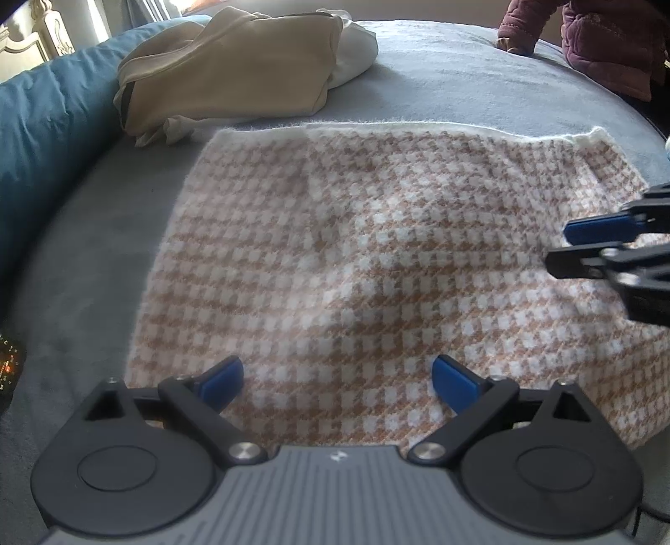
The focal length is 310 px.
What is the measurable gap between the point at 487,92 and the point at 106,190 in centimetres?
57.3

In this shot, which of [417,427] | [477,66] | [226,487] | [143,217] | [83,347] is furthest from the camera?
[477,66]

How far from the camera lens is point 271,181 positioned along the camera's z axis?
0.229 m

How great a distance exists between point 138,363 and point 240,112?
33.7cm

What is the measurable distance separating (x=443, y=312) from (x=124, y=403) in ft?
0.526

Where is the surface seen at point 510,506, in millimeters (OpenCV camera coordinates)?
(31, 39, 41)

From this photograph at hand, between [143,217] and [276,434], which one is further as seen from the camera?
[143,217]

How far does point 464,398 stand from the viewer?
11.1 centimetres

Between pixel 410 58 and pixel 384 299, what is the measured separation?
535 millimetres

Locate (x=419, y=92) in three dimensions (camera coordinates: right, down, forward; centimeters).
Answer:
(11.4, -28.1, 38.6)

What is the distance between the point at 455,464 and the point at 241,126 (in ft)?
1.381

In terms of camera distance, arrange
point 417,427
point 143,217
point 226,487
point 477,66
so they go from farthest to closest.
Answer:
point 477,66
point 143,217
point 417,427
point 226,487

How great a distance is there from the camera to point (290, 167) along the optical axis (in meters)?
0.232

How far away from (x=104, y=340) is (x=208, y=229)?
133 mm

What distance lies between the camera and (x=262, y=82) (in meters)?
0.352

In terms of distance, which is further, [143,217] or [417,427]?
[143,217]

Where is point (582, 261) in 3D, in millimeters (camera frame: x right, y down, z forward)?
(128, -14, 132)

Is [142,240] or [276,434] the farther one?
[142,240]

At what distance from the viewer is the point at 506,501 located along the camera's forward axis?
0.043m

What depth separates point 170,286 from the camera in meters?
0.193

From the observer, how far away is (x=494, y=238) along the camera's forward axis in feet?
0.617

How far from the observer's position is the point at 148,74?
1.031 feet

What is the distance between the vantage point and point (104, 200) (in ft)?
1.029
